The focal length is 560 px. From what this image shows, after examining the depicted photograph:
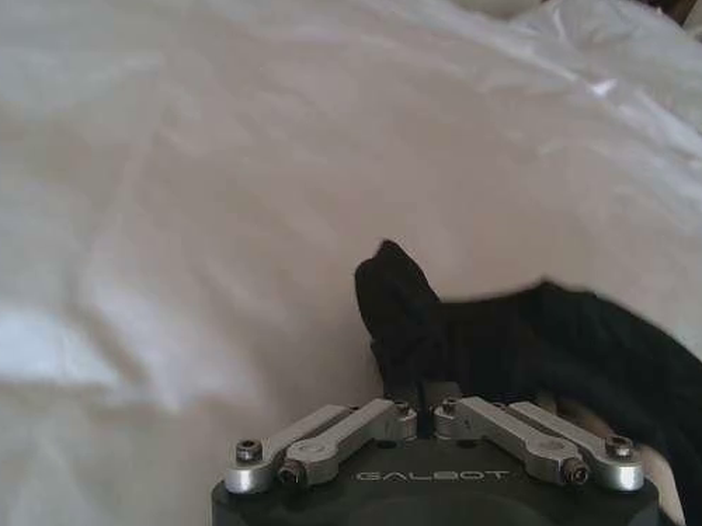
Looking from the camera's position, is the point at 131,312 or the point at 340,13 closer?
the point at 131,312

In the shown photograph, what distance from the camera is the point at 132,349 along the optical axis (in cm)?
25.0

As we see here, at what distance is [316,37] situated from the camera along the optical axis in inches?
27.16

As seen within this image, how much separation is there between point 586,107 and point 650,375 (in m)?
0.574

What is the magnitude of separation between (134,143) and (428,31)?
2.181 feet

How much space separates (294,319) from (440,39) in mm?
721

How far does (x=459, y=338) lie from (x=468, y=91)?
512 mm

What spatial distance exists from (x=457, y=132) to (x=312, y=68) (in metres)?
0.171

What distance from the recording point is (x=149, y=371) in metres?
0.245

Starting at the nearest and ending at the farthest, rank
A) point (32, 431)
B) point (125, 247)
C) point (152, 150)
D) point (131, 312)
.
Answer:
point (32, 431)
point (131, 312)
point (125, 247)
point (152, 150)

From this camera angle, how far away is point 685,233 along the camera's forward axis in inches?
19.79

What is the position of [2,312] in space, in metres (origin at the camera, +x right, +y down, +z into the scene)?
(-0.148, 0.021, 0.243)

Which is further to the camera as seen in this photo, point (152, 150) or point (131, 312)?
point (152, 150)

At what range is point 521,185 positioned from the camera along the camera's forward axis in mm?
500

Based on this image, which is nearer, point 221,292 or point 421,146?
point 221,292

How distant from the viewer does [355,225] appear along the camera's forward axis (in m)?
0.376

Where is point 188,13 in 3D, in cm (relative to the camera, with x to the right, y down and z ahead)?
(-17.9, -27.7, 62.2)

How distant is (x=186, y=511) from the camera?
20.4 cm

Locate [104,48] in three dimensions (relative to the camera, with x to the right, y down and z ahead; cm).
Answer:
(-21.2, -18.6, 49.0)

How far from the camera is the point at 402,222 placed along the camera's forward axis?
15.54 inches

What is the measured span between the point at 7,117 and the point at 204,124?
4.94 inches

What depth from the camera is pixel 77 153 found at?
13.98 inches

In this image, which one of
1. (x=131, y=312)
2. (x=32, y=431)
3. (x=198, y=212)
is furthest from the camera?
(x=198, y=212)
